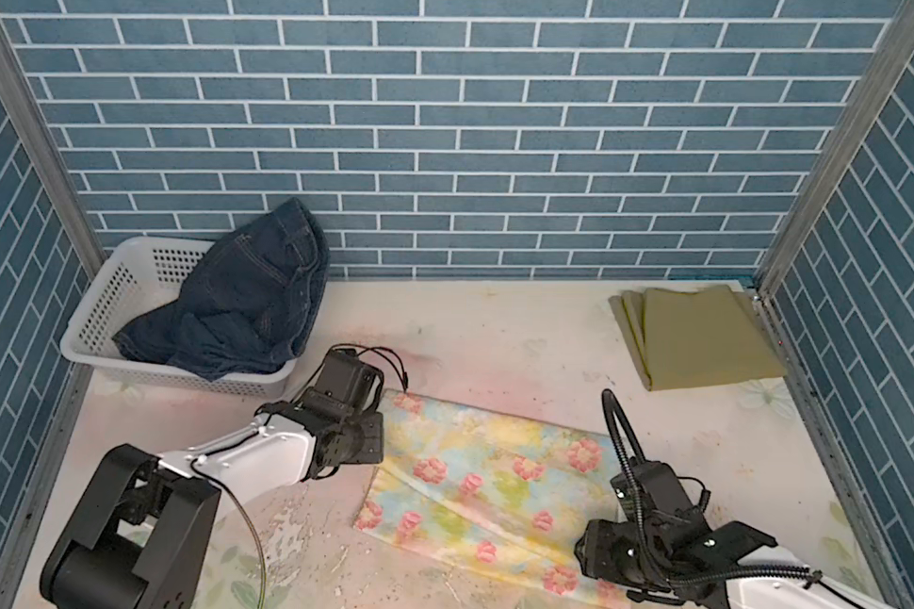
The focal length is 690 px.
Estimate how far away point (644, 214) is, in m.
1.176
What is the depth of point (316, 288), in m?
1.050
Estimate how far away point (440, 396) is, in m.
1.087
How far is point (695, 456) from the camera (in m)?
1.021
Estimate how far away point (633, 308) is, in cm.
118.0
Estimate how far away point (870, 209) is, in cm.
101.1
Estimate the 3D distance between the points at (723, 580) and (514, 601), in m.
0.331
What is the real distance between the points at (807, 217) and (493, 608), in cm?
82.0
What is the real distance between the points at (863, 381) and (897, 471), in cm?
13.7
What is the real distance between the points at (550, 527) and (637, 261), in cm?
56.2
